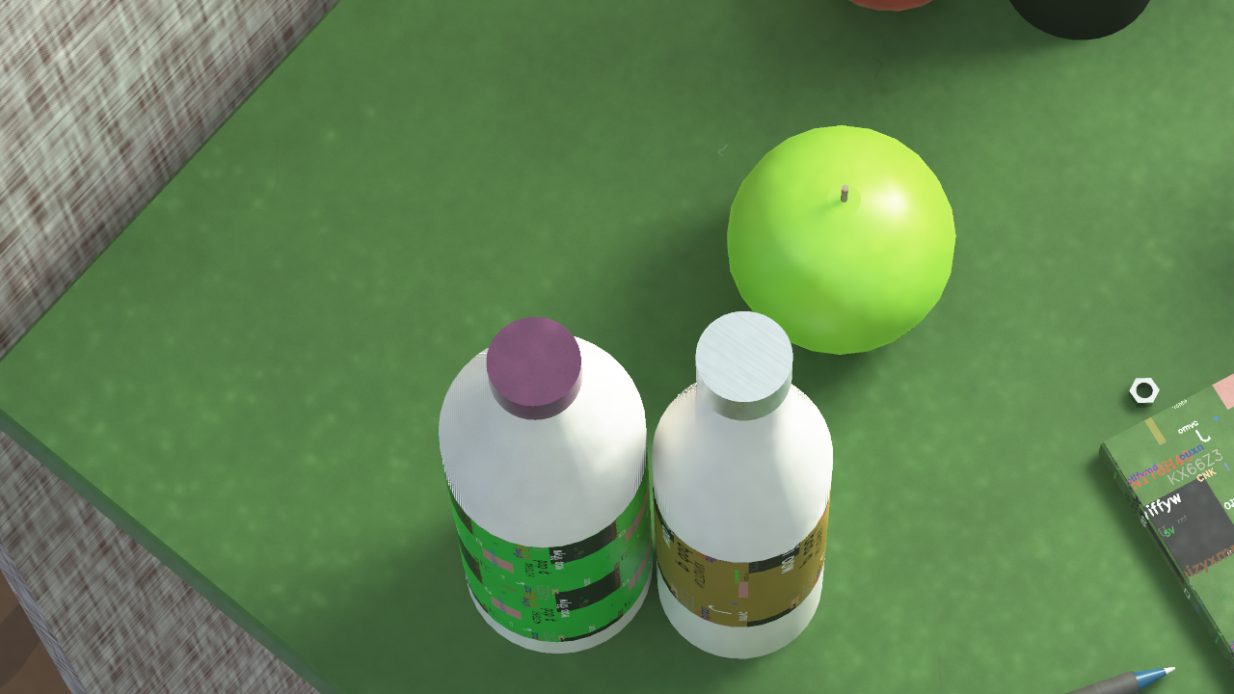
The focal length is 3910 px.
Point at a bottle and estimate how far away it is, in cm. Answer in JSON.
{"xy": [549, 487], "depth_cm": 126.3}
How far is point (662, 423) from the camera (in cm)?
129.0
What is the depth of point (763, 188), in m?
1.403
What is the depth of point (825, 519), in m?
1.324
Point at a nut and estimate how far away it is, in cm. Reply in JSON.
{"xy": [1147, 385], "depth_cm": 144.0}
